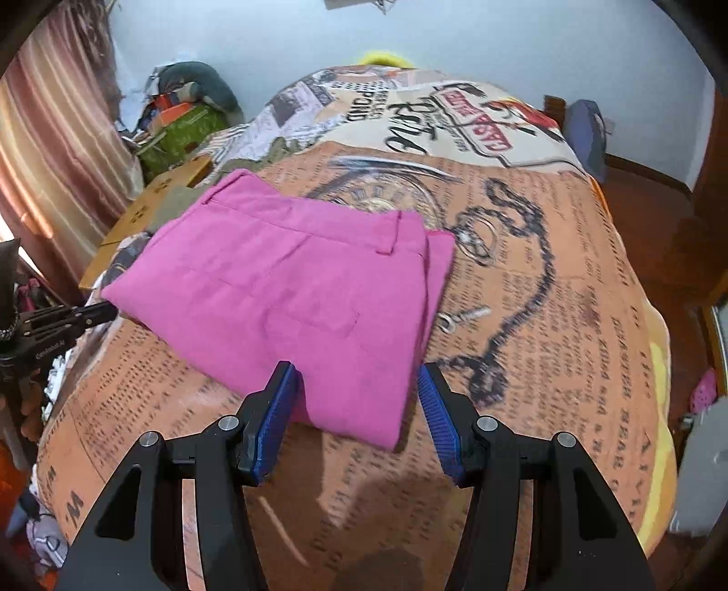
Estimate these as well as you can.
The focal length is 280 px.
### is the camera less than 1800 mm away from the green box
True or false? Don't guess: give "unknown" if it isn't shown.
true

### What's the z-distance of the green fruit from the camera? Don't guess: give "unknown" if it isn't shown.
unknown

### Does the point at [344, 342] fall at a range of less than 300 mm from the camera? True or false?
true

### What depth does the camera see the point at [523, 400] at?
roughly 127 mm

